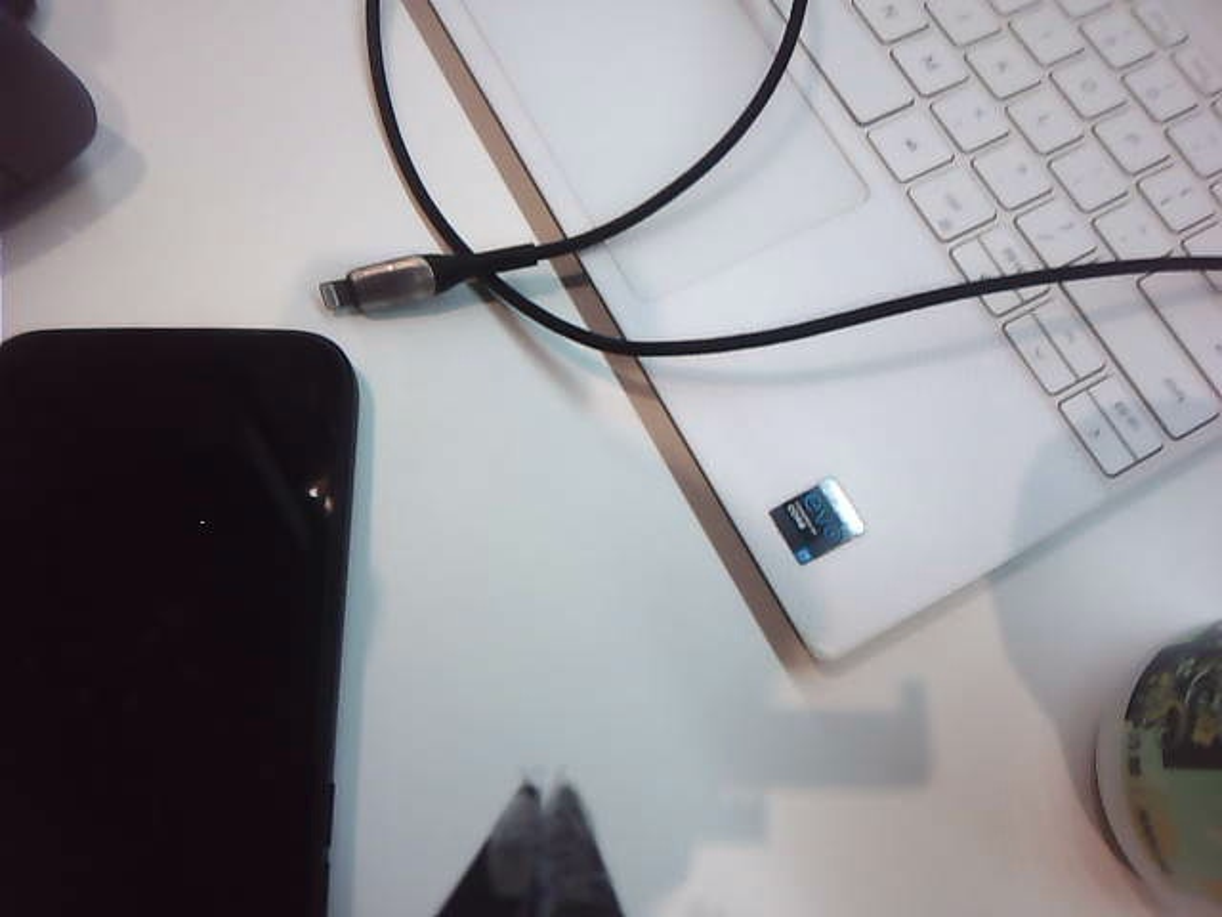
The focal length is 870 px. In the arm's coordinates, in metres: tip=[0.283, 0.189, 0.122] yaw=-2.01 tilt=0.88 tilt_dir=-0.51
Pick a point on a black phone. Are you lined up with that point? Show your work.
Black phone: at (176, 463)
Where the gripper would land, going straight down: (544, 775)
Gap right in the picture ≈ -0.080 m
Gap up in the picture ≈ 0.061 m
Picture right, in the arm's axes = (cos(yaw), sin(yaw)) = (cos(-2.01), sin(-2.01)) = (-0.425, -0.905)
Picture up, in the arm's axes = (-sin(yaw), cos(yaw)) = (0.905, -0.425)
Move = gap right * picture right + gap up * picture up = -0.080 * (-0.425, -0.905) + 0.061 * (0.905, -0.425) = (0.089, 0.046) m
Target = tip + move = (0.283, 0.189) + (0.089, 0.046) = (0.372, 0.235) m
Distance to move = sqrt(0.089^2 + 0.046^2) = 0.100 m
Lined up (within 0.02 m)? 0.100 >= 0.02, so no
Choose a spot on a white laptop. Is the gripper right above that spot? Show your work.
White laptop: at (944, 142)
Where the gripper would land, going straight down: (544, 775)
Gap right in the picture ≈ 0.097 m
Gap up in the picture ≈ 0.158 m
Picture right, in the arm's axes = (cos(yaw), sin(yaw)) = (cos(-2.01), sin(-2.01)) = (-0.425, -0.905)
Picture up, in the arm's axes = (-sin(yaw), cos(yaw)) = (0.905, -0.425)
Move = gap right * picture right + gap up * picture up = 0.097 * (-0.425, -0.905) + 0.158 * (0.905, -0.425) = (0.102, -0.155) m
Target = tip + move = (0.283, 0.189) + (0.102, -0.155) = (0.385, 0.034) m
Distance to move = sqrt(0.102^2 + (-0.155)^2) = 0.186 m
Lined up (within 0.02 m)? 0.186 >= 0.02, so no
